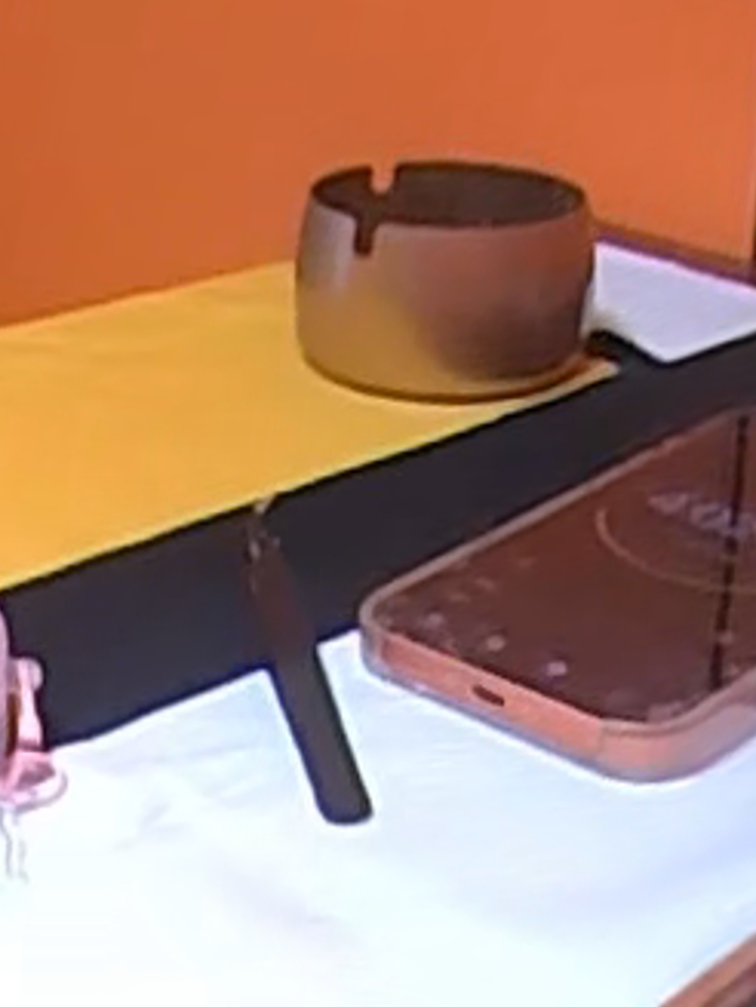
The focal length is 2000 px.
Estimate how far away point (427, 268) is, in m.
0.577
